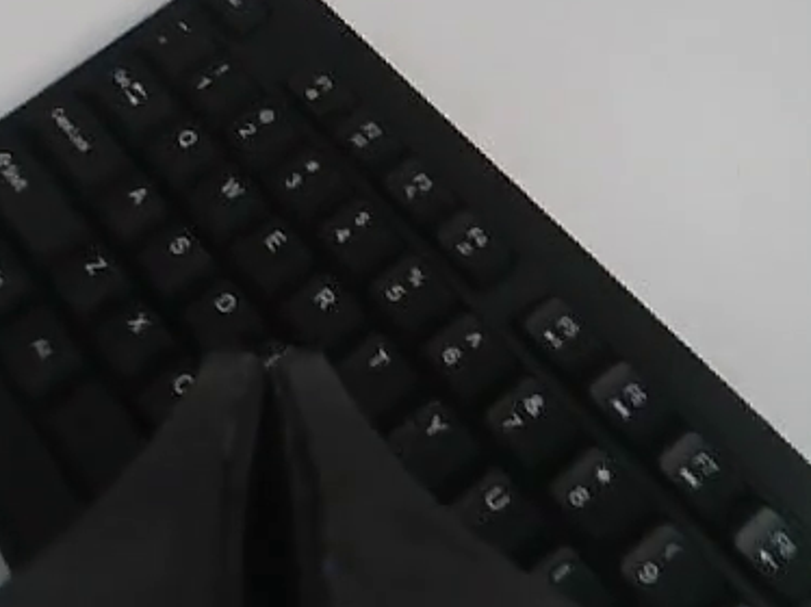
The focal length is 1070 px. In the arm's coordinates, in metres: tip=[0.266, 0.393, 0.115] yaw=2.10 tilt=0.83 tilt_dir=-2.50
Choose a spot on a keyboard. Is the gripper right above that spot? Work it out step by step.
Keyboard: at (211, 196)
Spot straight below the gripper: (313, 603)
Offset right in the image: about -0.023 m
Offset up in the image: about 0.092 m
Image right, in the arm's axes = (cos(yaw), sin(yaw)) = (cos(2.10), sin(2.10)) = (-0.505, 0.863)
Image up, in the arm's axes = (-sin(yaw), cos(yaw)) = (-0.863, -0.505)
Move = offset right * image right + offset up * image up = -0.023 * (-0.505, 0.863) + 0.092 * (-0.863, -0.505) = (-0.068, -0.066) m
Target = tip + move = (0.266, 0.393) + (-0.068, -0.066) = (0.198, 0.327) m
Distance to move = sqrt((-0.068)^2 + (-0.066)^2) = 0.095 m
Lined up (within 0.02 m)? 0.095 >= 0.02, so no
